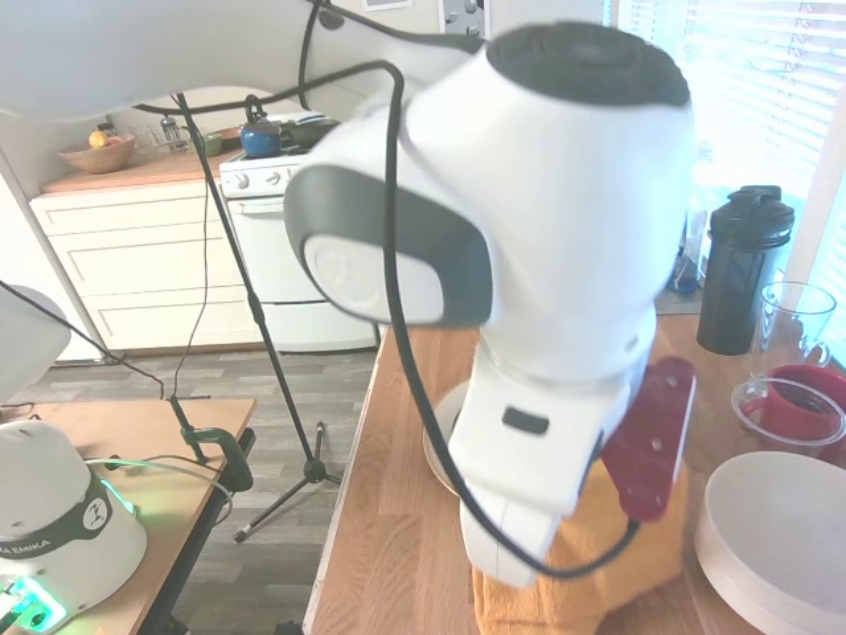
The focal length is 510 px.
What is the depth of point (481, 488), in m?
0.256
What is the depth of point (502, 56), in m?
0.174
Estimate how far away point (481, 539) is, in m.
0.265
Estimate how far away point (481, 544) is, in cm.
26.8
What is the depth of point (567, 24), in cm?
19.0
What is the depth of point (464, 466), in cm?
24.5
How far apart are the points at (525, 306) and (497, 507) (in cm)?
10.5
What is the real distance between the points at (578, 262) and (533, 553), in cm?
14.8
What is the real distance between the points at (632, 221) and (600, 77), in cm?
4.8
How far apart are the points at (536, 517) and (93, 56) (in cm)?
31.7
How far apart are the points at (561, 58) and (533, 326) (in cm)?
10.4
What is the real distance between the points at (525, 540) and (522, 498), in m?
0.030
